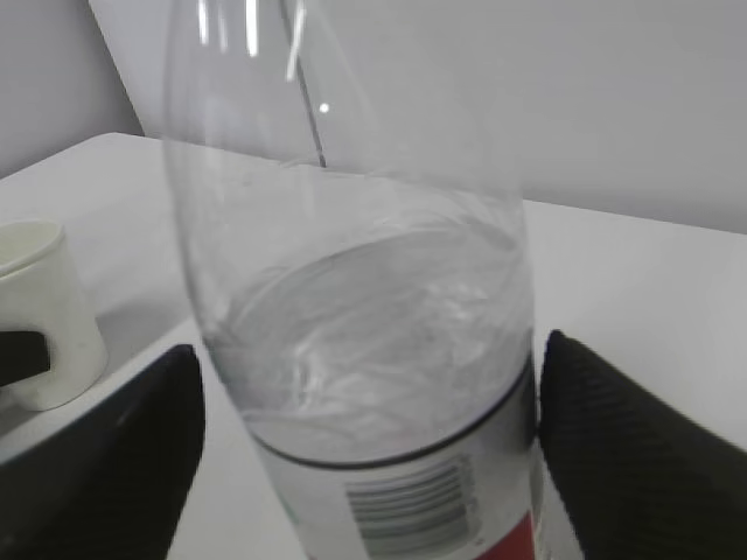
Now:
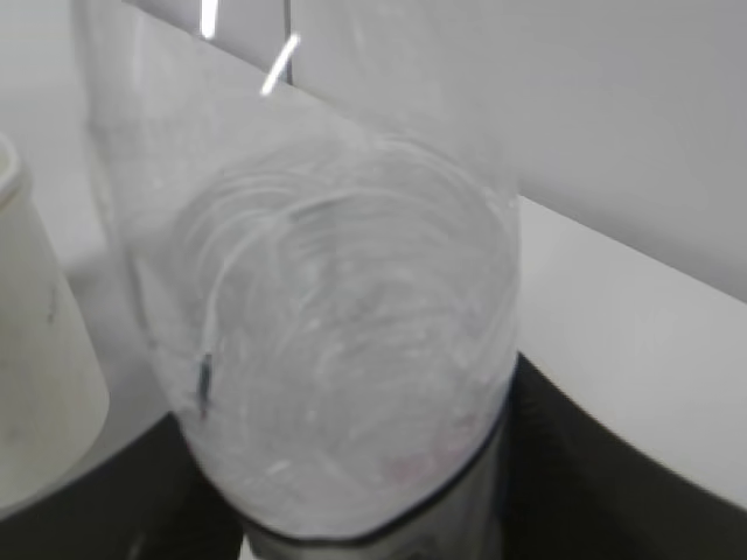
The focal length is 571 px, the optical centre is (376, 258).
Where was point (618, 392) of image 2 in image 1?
[713, 357]
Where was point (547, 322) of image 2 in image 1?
[622, 308]
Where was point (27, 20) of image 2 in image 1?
[92, 173]
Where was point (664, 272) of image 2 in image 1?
[731, 234]
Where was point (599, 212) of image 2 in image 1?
[647, 195]
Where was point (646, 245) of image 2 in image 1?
[705, 214]
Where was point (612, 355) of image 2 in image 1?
[697, 323]
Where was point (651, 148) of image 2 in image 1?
[678, 118]
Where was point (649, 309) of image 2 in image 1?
[725, 272]
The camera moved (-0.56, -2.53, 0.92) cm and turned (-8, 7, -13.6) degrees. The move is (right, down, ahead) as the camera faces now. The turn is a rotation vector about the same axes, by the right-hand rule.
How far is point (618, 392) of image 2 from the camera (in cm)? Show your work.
Match in image 1: (713, 357)
Lens distortion: small
Corrected for the turn = (713, 357) rotated by (8, -7, 13.6) degrees = (599, 336)
Disparity in y = 336 - 392 = -56 px
Pixels from centre = 336 - 258 = 78 px
Depth = (focal length * move down - pixels from centre * move ahead) / disparity = (571 * (-2.53) - 78 * 0.92) / (-56) = (-1444.63 - 71.76) / (-56) = -1516.39 / (-56) = 27.1 cm
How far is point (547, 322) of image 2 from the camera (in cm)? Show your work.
Match in image 1: (622, 308)
Lens distortion: small
Corrected for the turn = (622, 308) rotated by (8, -7, 13.6) degrees = (534, 274)
Disparity in y = 274 - 322 = -48 px
Pixels from centre = 274 - 258 = 16 px
Depth = (focal length * move down - pixels from centre * move ahead) / disparity = (571 * (-2.53) - 16 * 0.92) / (-48) = (-1444.63 - 14.72) / (-48) = -1459.35 / (-48) = 30.4 cm
